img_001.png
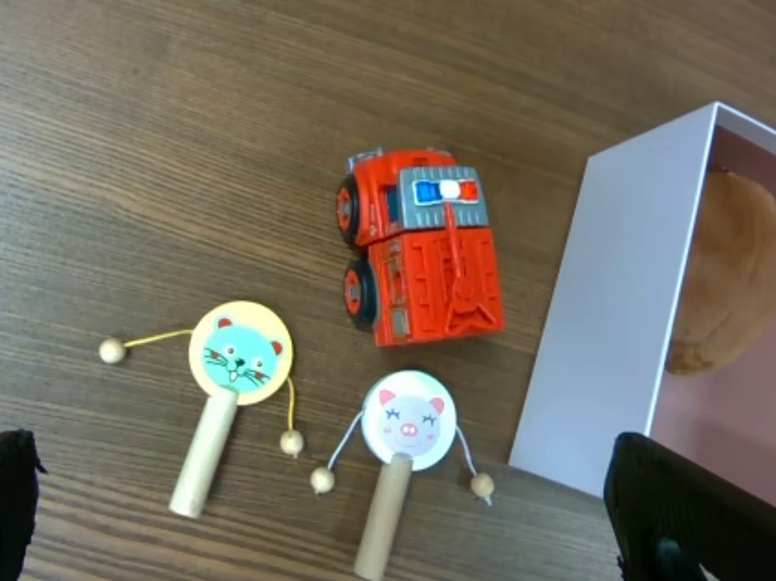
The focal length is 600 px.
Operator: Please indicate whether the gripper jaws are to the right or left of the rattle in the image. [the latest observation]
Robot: right
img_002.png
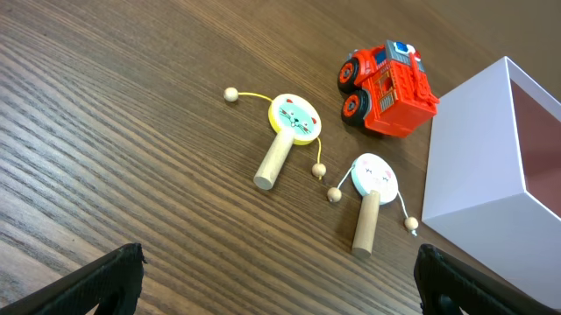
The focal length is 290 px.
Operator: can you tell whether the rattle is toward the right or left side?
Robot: right
